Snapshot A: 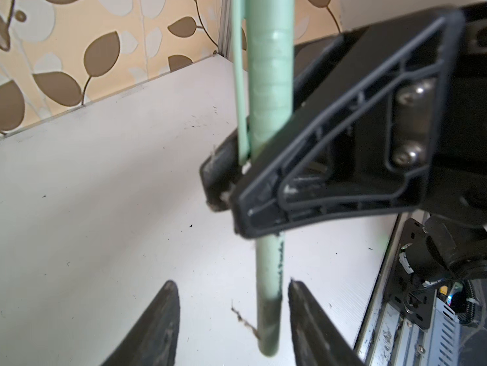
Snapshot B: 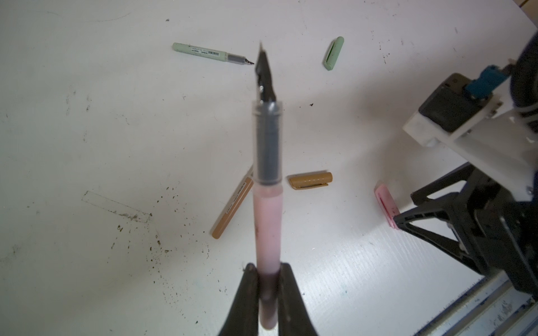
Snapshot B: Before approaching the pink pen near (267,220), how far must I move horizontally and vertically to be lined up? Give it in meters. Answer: Move 0.001m to the left and 0.037m up to align with the pink pen near (267,220).
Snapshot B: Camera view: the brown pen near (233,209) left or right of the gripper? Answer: Confirmed: left.
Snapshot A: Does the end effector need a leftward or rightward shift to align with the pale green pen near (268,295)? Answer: Confirmed: right.
